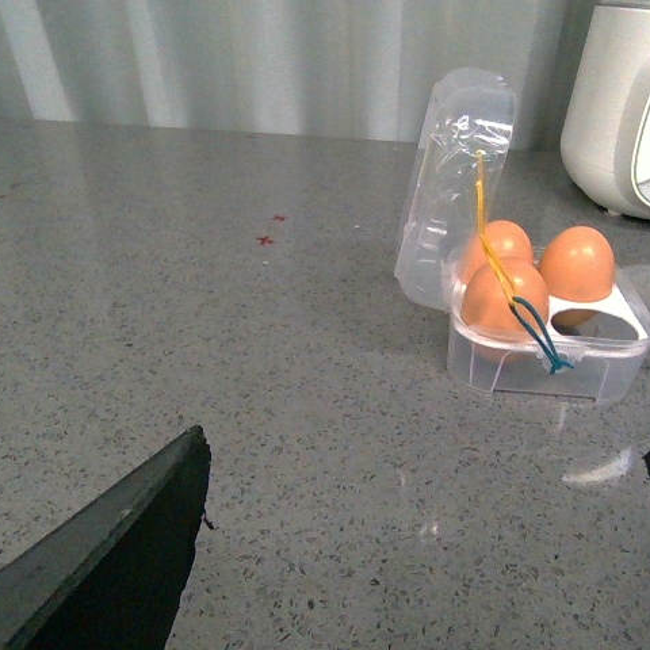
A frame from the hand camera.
[request] Should the camera pan left to bring the open-lidded box at (473,107) to the centre of the shot?
[reply] no
[request] If the robot turned its wrist camera as little as possible so that the egg at (509,240) ended up dead centre, would it turn right or left?
[reply] right
[request] Gust hitting the open-lidded box at (473,107) on its centre-facing side: would it move left or right in the photo?
[reply] right
